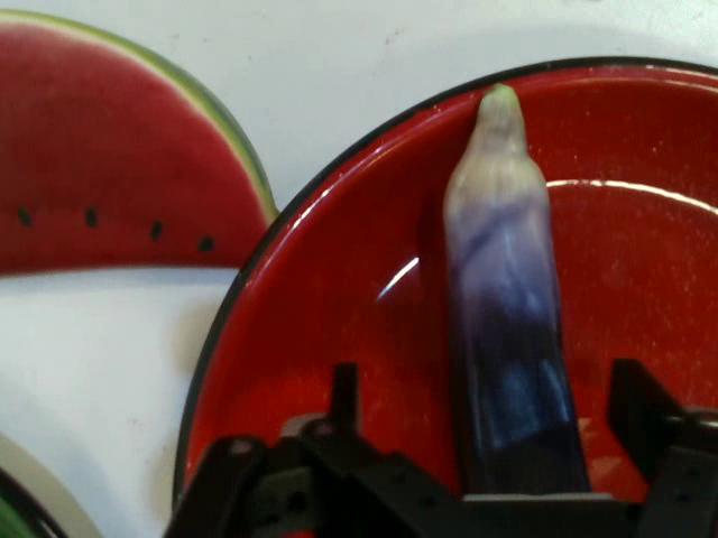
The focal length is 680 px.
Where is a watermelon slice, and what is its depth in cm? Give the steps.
Location: (101, 168)
Edges: (138, 46), (138, 265)
Apparent span = 265 − 46 = 219 px
Real span ≈ 6.8 cm
Distance = focal length × real span ÷ apparent span = 680 × 6.8 ÷ 219 = 21.1 cm
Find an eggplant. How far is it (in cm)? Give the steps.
Location: (500, 258)
Edges: (450, 301), (558, 286)
Apparent span = √((558 − 450)² + (301 − 286)²) = 109 px
Real span ≈ 3.0 cm
Distance = focal length × real span ÷ apparent span = 680 × 3.0 ÷ 109 = 18.7 cm
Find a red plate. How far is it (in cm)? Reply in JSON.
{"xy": [303, 337], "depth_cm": 21.1}
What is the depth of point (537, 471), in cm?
18.2
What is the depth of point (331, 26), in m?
0.235
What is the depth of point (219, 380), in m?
0.187
